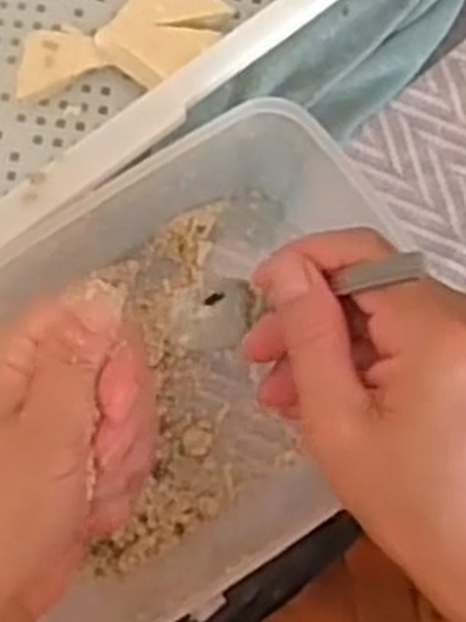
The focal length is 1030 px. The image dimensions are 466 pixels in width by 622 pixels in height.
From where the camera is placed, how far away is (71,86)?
19.06 inches

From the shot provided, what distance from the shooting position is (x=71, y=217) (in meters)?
0.40

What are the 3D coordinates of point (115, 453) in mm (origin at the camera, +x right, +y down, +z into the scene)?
(-39, 47, 346)

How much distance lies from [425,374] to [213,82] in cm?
18.3

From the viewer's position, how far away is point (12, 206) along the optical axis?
0.43 meters

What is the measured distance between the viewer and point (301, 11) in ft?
1.48

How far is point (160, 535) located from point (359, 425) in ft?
0.52

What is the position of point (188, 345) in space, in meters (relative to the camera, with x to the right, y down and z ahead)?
(-0.020, 0.015, 0.466)

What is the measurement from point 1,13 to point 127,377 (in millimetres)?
237

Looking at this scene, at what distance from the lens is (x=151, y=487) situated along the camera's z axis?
18.01 inches

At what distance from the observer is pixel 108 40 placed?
0.46 m

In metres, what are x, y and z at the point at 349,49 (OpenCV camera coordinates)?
(0.055, -0.125, 0.485)

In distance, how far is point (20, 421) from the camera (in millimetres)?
328

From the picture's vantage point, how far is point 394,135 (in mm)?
496

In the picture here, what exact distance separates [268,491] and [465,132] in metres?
0.19

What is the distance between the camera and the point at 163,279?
0.47 meters
